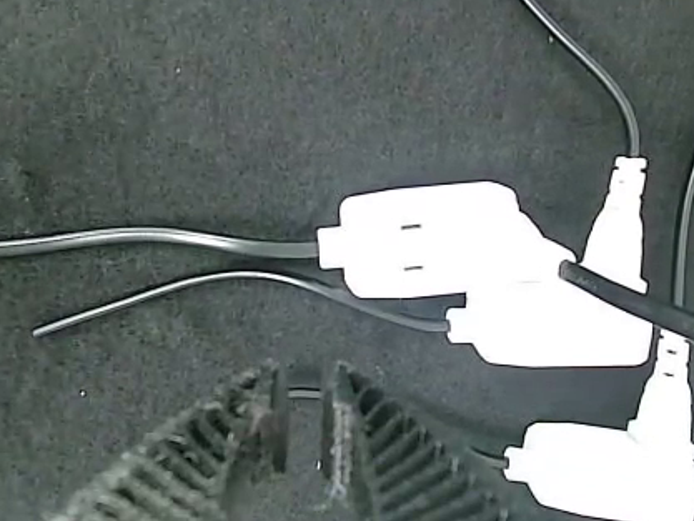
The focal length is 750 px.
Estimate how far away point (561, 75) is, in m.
0.232
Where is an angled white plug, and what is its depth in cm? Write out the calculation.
Pixel: (639, 476)
Opposite edges: (526, 431), (689, 431)
Apparent size = 689 - 526 = 163 px
Physical size ~ 5.2 cm
Distance = focal length * physical size / apparent size = 750 * 5.2 / 163 = 23.9 cm
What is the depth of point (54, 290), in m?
0.239
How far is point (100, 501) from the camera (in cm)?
9.8
